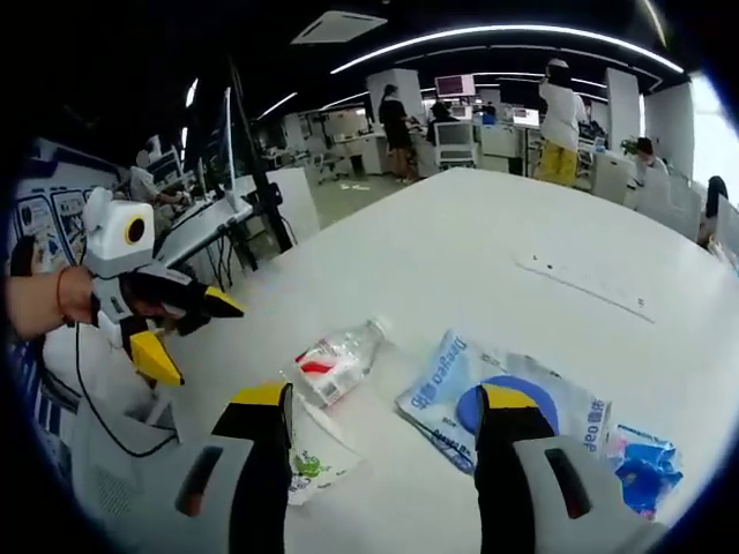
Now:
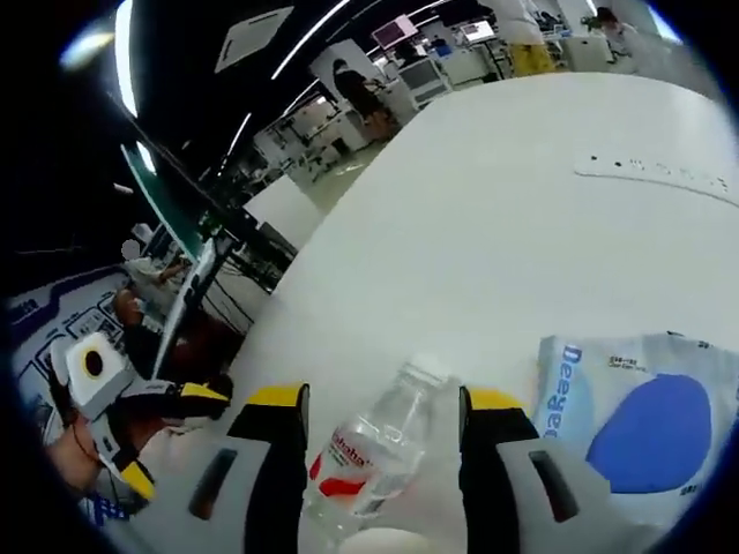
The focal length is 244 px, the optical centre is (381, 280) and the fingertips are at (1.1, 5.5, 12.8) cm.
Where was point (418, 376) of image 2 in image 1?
[379, 326]
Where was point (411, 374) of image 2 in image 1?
[375, 324]
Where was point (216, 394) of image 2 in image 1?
[235, 303]
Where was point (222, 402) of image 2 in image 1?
[237, 311]
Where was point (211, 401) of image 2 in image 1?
[230, 307]
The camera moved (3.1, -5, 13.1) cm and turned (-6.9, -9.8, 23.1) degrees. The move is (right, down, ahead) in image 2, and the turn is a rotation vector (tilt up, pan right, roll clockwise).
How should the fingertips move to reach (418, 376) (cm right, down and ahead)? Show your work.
Match in image 1: (379, 326)
Lens distortion: small
With the camera's turn undone = (379, 326) rotated by (6.9, 9.8, -23.1) degrees = (432, 286)
Parallax in y = 286 - 376 = -90 px
Pixels from centre = 286 - 280 = 6 px
Depth = (focal length * move down - pixels from centre * move ahead) / parallax = (244 * (-5) - 6 * 13.1) / (-90) = (-1220 - 78.6) / (-90) = -1298.6 / (-90) = 14.4 cm
Right of the camera ≈ 2.3 cm
Down from the camera ≈ 6.1 cm
Offset = (right, down, depth) - fingertips = (2.3, 6.1, 14.4) - (1.1, 5.5, 12.8) = (1.2, 0.6, 1.6) cm
Is that point where the fingertips would close? no
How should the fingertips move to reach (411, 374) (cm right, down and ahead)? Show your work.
Match in image 1: (375, 324)
Lens distortion: small
With the camera's turn undone = (375, 324) rotated by (6.9, 9.8, -23.1) degrees = (428, 286)
Parallax in y = 286 - 374 = -88 px
Pixels from centre = 286 - 280 = 6 px
Depth = (focal length * move down - pixels from centre * move ahead) / parallax = (244 * (-5) - 6 * 13.1) / (-88) = (-1220 - 78.6) / (-88) = -1298.6 / (-88) = 14.8 cm
Right of the camera ≈ 1.9 cm
Down from the camera ≈ 6.1 cm
Offset = (right, down, depth) - fingertips = (1.9, 6.1, 14.8) - (1.1, 5.5, 12.8) = (0.8, 0.6, 2.0) cm
Is that point where the fingertips would close? no
